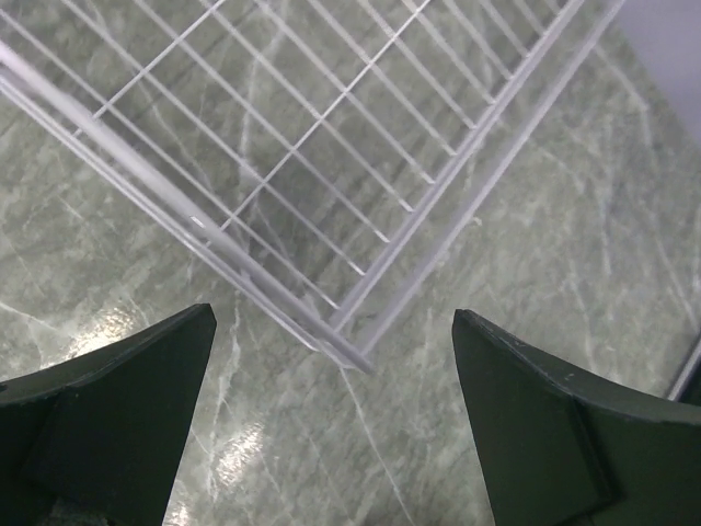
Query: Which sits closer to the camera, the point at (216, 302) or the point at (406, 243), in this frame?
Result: The point at (216, 302)
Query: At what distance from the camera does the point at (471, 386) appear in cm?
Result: 13 centimeters
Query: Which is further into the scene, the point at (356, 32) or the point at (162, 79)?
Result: The point at (356, 32)
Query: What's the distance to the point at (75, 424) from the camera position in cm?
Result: 7 centimeters
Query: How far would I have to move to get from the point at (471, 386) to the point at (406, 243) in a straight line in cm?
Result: 21 centimeters
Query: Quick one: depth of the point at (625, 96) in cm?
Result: 42 centimeters
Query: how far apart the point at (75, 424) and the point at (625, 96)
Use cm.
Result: 51 centimeters
